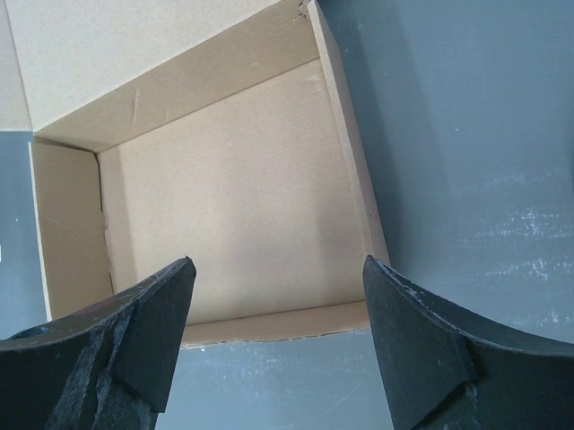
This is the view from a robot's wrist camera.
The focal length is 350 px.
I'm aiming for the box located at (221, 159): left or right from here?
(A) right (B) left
(B) left
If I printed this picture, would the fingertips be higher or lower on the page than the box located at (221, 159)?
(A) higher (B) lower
(B) lower
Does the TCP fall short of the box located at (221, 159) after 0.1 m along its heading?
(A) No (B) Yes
(B) Yes
